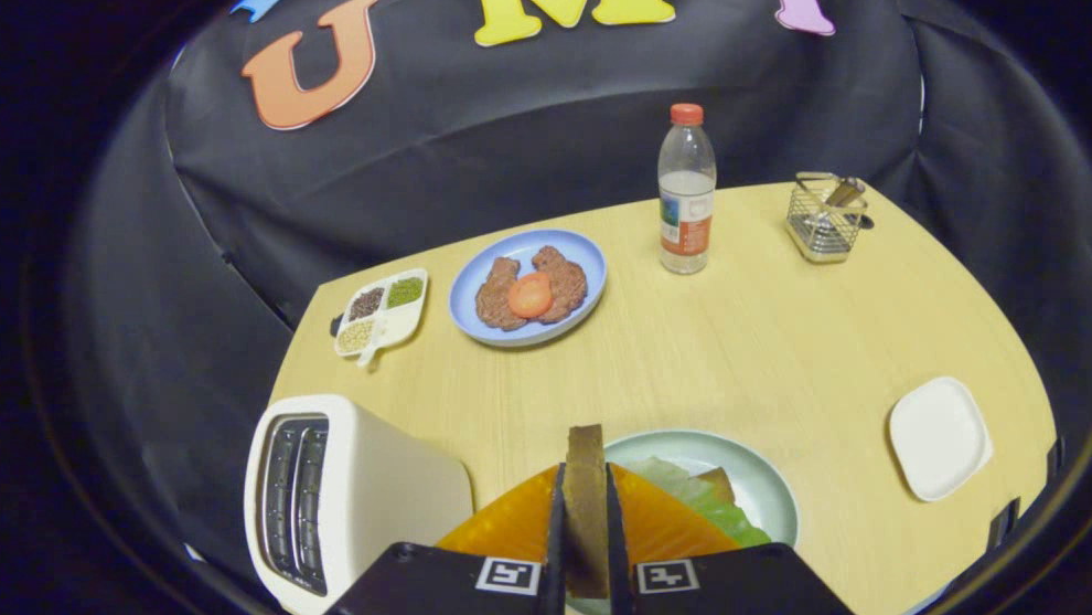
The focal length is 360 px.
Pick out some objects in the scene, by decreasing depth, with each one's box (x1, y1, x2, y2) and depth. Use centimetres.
- blue plate: [449, 229, 607, 347], 50.5 cm
- cooked meat patty: [532, 245, 587, 325], 43.8 cm
- cooked meat patty: [475, 257, 528, 331], 43.2 cm
- white divided tray: [334, 268, 428, 365], 42.4 cm
- tomato slice: [507, 272, 553, 319], 41.6 cm
- metal wire basket: [786, 172, 867, 263], 39.6 cm
- clear plastic bottle: [659, 104, 717, 274], 33.4 cm

